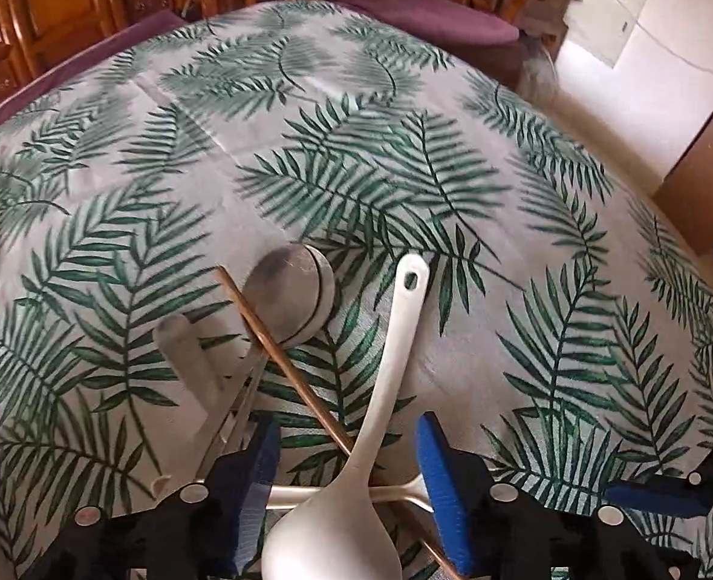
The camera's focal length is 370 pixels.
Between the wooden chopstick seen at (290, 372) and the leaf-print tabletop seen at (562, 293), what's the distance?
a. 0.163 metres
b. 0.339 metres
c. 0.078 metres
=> a
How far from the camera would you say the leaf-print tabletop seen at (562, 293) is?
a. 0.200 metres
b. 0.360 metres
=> a
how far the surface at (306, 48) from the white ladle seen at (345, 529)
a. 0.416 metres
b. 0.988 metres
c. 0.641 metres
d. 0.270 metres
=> a
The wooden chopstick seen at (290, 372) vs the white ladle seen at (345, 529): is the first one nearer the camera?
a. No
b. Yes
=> a
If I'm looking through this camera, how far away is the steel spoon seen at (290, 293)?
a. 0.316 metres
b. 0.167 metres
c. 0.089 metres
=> b
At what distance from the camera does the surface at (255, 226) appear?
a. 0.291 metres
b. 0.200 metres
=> b
